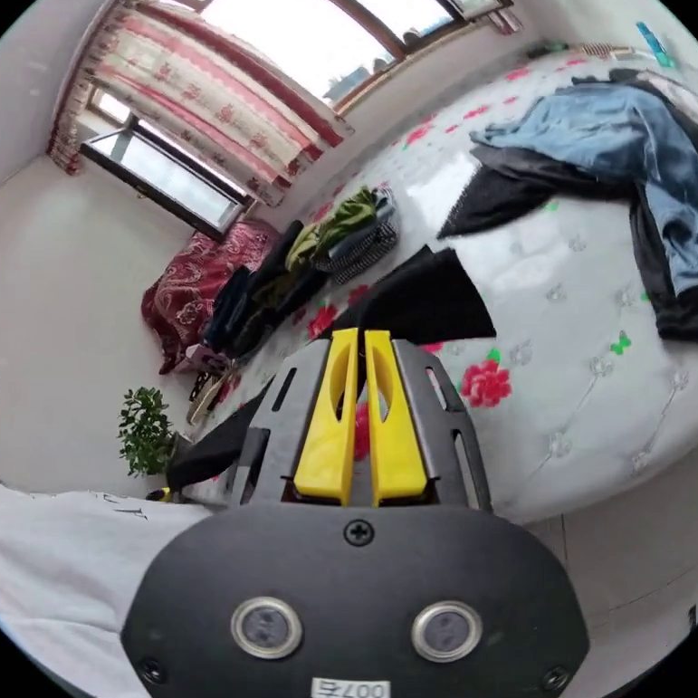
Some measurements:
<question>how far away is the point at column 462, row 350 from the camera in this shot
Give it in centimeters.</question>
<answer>Its depth is about 39.7 cm.</answer>
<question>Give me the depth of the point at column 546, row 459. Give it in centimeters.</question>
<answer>Approximately 23.5 cm.</answer>
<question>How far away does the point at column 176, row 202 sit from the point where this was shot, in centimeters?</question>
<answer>I'd estimate 131.2 cm.</answer>
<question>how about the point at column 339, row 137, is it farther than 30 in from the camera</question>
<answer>yes</answer>
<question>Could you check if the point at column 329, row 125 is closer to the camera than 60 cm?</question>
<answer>no</answer>
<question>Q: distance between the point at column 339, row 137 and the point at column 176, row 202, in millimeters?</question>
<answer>roughly 1176 mm</answer>
